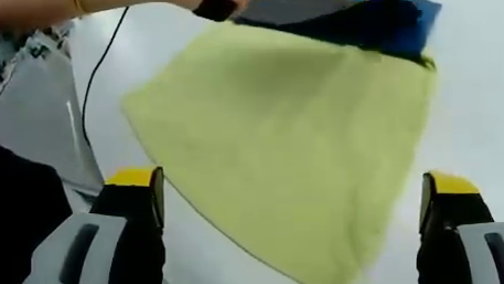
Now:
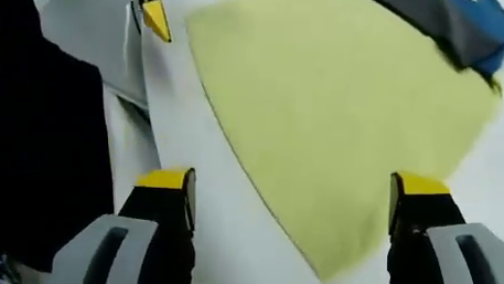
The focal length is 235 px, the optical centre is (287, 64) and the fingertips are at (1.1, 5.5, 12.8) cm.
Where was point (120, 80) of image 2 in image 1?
[78, 175]
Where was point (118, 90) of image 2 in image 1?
[78, 185]
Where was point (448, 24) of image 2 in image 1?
[364, 27]
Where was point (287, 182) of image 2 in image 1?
[261, 227]
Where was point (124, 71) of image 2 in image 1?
[79, 166]
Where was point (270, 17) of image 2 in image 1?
[198, 79]
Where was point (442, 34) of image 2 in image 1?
[361, 38]
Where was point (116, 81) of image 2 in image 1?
[74, 177]
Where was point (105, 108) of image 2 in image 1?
[72, 206]
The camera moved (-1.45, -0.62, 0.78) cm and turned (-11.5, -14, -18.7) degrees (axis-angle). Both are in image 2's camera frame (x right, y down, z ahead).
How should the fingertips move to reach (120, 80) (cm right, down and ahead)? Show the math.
Match in image 1: (78, 175)
Lens distortion: too large to triangulate
Estimated depth ≈ 23.9 cm
Right of the camera ≈ -21.0 cm
Down from the camera ≈ 1.9 cm
Offset = (right, down, depth) - fingertips = (-21.0, 1.9, 23.9) - (1.1, 5.5, 12.8) = (-22.1, -3.6, 11.1) cm
Between the fingers? no
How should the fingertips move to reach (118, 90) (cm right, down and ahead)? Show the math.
Match in image 1: (78, 185)
Lens distortion: too large to triangulate
Estimated depth ≈ 22.4 cm
Right of the camera ≈ -20.1 cm
Down from the camera ≈ 3.0 cm
Offset = (right, down, depth) - fingertips = (-20.1, 3.0, 22.4) - (1.1, 5.5, 12.8) = (-21.2, -2.5, 9.6) cm
Between the fingers? no
